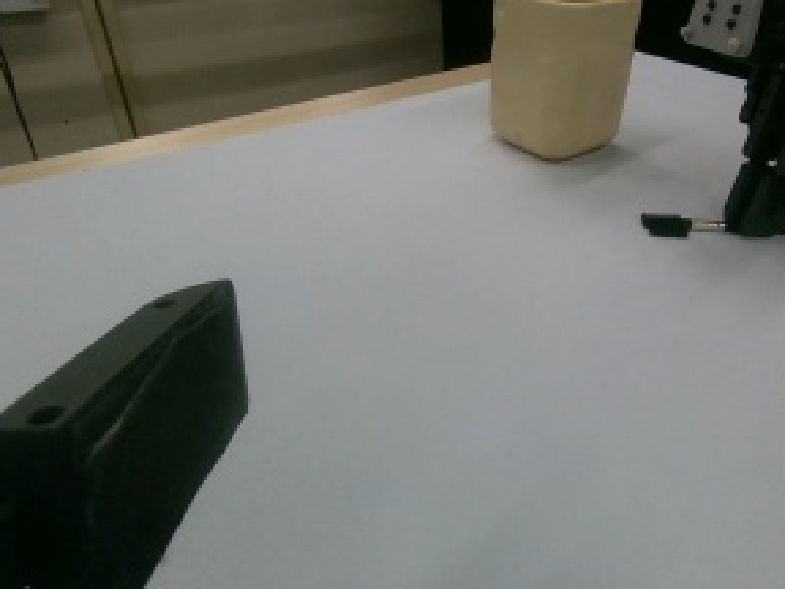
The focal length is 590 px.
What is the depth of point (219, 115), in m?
1.541
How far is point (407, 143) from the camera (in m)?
0.458
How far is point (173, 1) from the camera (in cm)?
135.4
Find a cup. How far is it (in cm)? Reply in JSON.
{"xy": [565, 23], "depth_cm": 37.8}
